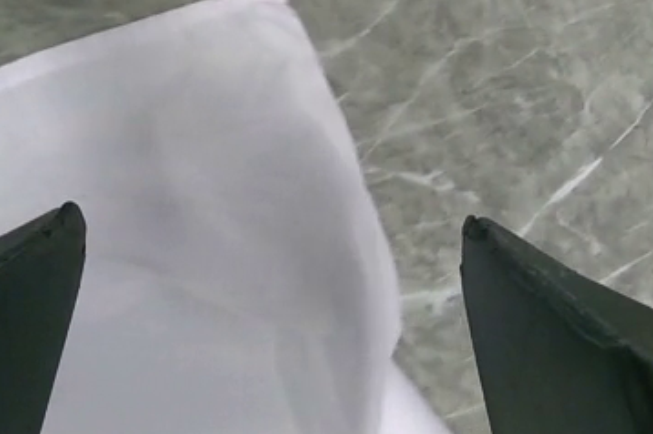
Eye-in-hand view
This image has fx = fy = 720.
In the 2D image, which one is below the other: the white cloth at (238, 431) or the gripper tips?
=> the white cloth at (238, 431)
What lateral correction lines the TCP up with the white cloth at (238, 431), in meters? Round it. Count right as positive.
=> -0.02
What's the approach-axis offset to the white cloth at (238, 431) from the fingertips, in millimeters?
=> 13
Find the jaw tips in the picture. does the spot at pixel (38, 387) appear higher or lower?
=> lower
